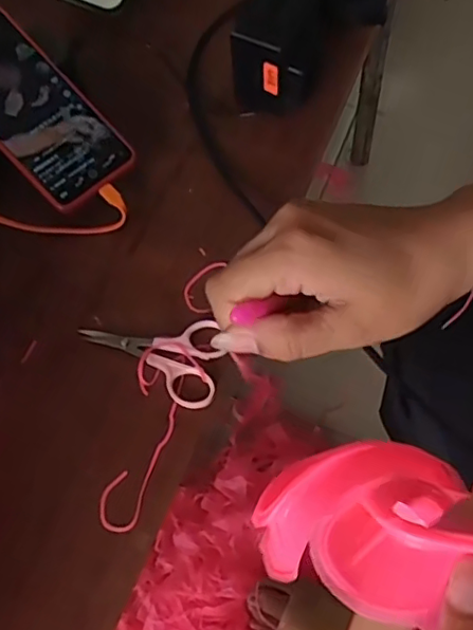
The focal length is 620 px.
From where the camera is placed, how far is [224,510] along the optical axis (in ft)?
2.579

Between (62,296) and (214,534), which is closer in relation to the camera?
(62,296)

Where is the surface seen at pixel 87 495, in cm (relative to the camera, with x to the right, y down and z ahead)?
(-9.8, 12.0, 41.2)

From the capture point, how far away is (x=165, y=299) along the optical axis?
0.477m

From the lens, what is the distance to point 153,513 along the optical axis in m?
0.413

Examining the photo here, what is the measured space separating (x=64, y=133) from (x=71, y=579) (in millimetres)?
329

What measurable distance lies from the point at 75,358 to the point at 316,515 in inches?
9.90

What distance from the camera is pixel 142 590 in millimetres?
780

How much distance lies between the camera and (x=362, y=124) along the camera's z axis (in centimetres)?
102.4

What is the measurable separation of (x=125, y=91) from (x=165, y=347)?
24.2 cm

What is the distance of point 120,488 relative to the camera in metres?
0.415

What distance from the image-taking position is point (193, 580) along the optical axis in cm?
74.7

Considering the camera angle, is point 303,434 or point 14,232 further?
point 303,434

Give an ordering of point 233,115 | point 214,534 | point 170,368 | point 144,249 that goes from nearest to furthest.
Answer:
point 170,368
point 144,249
point 233,115
point 214,534

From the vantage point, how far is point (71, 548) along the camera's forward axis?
397mm

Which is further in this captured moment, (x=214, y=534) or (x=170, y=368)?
(x=214, y=534)

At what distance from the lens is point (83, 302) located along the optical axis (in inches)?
19.06

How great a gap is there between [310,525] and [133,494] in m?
0.187

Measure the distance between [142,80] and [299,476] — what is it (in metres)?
0.417

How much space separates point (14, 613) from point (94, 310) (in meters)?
0.214

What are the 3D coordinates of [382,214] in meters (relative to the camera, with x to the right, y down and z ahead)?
(0.069, -0.047, 0.296)

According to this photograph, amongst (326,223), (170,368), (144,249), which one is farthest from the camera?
(144,249)

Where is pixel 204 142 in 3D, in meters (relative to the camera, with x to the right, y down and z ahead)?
(-0.025, -0.141, 0.538)
